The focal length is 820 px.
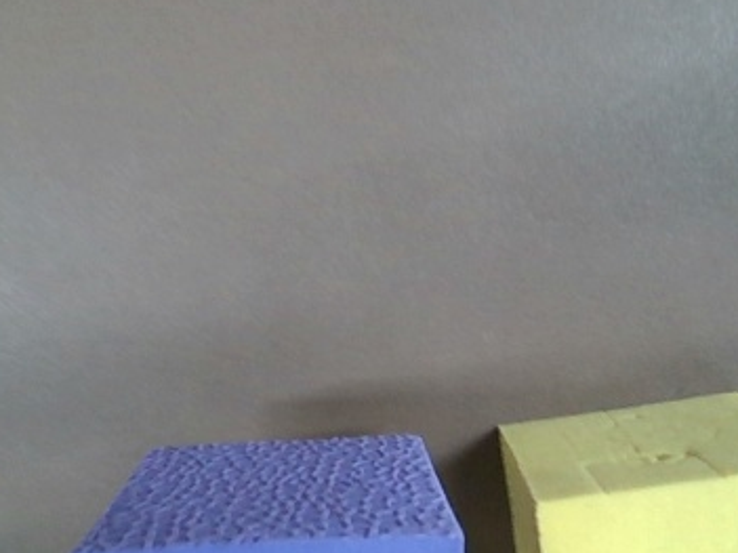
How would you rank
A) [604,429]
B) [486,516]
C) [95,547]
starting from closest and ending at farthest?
[95,547] → [604,429] → [486,516]

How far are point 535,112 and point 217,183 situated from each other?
3.29 inches

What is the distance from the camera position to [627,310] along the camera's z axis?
0.693 feet

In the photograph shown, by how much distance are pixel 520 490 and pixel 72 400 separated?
0.121 meters

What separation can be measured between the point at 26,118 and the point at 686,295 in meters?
0.178

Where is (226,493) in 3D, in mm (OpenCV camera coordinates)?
(-25, 38, 142)

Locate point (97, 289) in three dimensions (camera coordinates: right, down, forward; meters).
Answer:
(-0.073, 0.003, 0.216)

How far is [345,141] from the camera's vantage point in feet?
0.692

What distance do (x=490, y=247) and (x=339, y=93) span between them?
55mm

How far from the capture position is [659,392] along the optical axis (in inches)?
8.36

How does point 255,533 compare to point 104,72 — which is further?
point 104,72

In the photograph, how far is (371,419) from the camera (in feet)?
0.708

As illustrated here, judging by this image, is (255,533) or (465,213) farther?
(465,213)

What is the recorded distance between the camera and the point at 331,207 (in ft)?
0.696

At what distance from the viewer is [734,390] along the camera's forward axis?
21.2 cm

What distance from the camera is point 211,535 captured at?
12.3cm

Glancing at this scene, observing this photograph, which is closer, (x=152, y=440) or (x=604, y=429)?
(x=604, y=429)

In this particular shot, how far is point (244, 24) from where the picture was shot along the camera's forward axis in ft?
0.687

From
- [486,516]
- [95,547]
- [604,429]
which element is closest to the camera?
[95,547]

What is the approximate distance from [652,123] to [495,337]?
0.067 metres

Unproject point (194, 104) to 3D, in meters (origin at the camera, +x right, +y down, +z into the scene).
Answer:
(-0.046, -0.045, 0.211)

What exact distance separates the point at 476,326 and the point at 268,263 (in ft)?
0.186

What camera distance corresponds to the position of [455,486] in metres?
0.216
